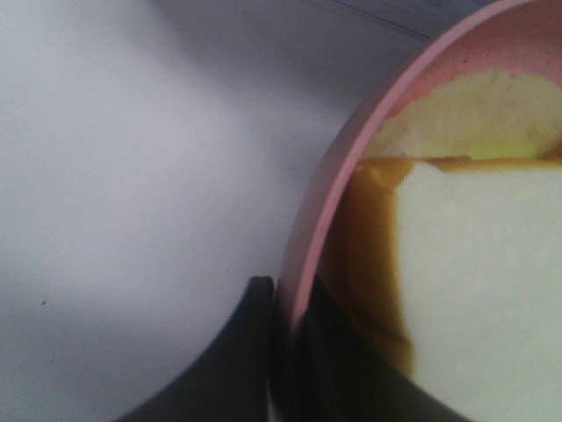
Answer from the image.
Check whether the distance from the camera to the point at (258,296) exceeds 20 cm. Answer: no
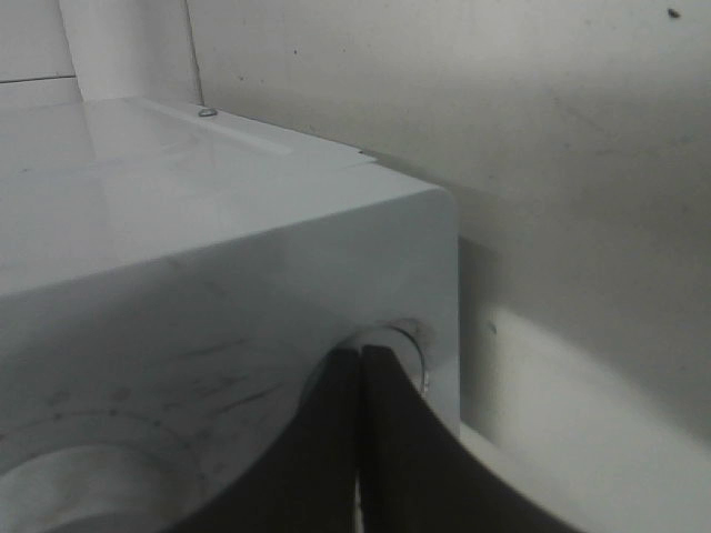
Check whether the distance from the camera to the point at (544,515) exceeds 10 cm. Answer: no
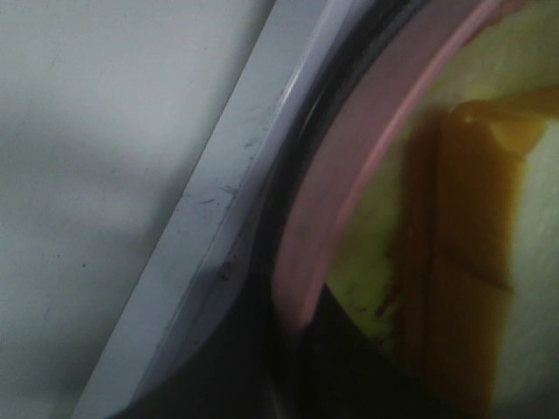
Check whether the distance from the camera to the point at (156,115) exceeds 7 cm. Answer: yes
